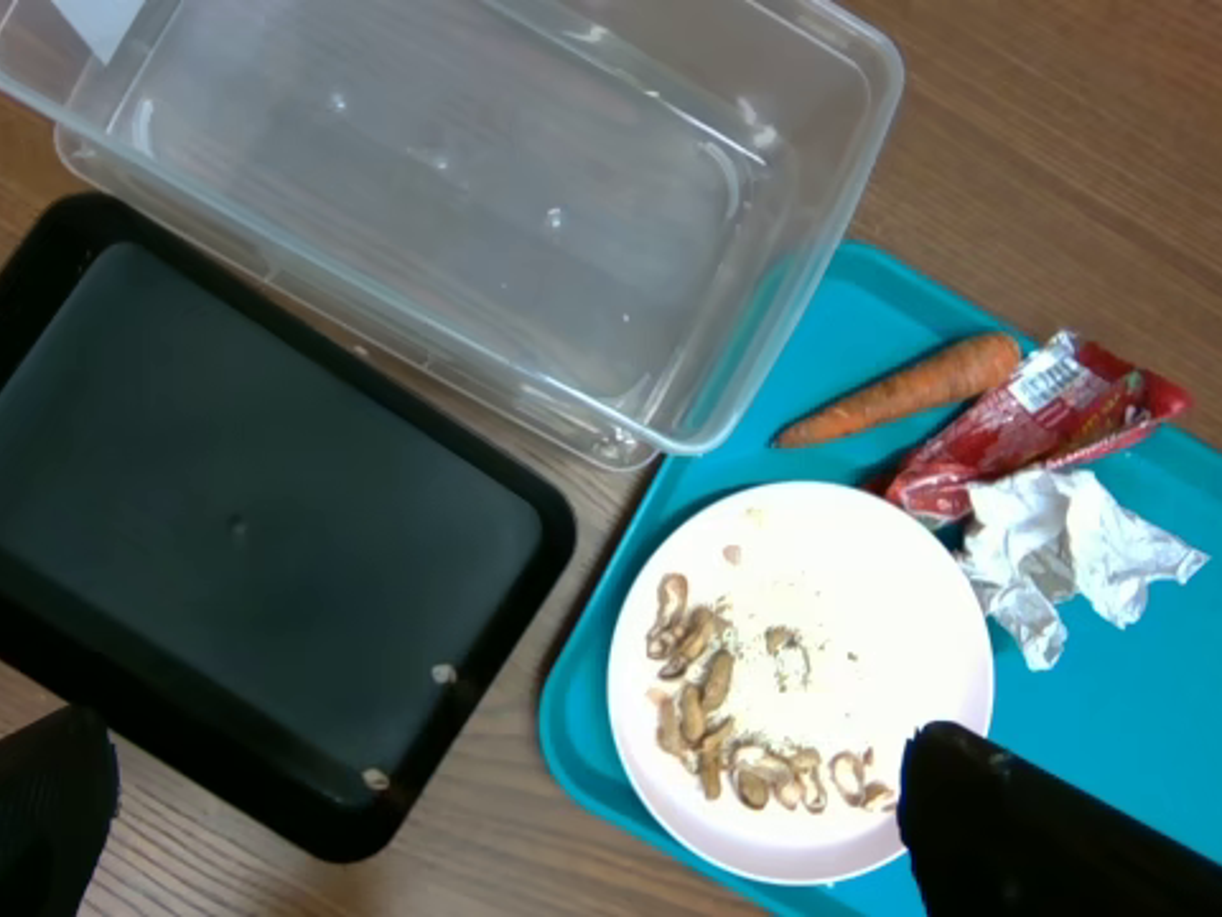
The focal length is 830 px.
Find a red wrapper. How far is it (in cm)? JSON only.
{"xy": [1078, 406], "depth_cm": 39.8}
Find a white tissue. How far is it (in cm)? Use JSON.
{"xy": [1060, 546], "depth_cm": 38.0}
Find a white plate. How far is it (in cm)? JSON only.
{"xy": [851, 559], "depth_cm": 40.0}
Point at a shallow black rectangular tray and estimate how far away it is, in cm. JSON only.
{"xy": [156, 495], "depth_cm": 38.0}
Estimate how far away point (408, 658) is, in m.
0.39
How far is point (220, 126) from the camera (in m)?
0.39
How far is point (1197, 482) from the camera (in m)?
0.43
